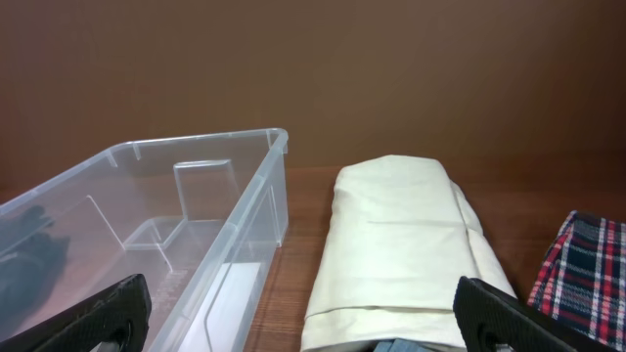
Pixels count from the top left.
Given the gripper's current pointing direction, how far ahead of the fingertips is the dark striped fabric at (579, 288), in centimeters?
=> 15 centimeters
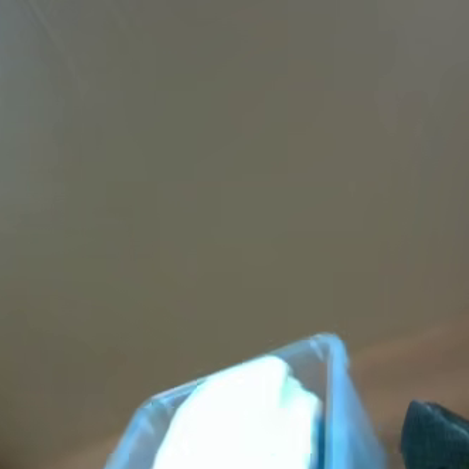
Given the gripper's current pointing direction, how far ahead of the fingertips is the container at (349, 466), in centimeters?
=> 17 centimeters
